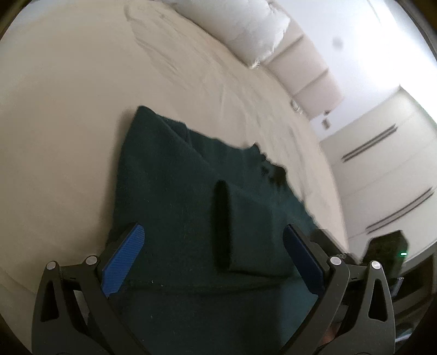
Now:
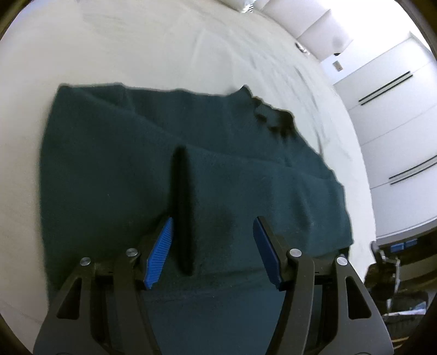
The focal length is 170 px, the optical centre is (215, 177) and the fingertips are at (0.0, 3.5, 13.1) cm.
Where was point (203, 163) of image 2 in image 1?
[235, 195]
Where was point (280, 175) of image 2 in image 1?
[276, 212]
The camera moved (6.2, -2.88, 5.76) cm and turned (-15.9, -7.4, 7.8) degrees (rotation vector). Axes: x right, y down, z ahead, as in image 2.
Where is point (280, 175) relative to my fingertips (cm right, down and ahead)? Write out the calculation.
In image 1: (276, 212)
Lens distortion: too large to triangulate
Depth by eye ≈ 18.9 cm
Right of the camera ≈ 7.7 cm
Down from the camera ≈ -0.3 cm
From the fingertips = (right, down, depth) - fingertips = (7.7, -0.3, 18.9) - (0.0, 3.5, 13.1) = (7.7, -3.8, 5.8) cm
Between the fingers? no
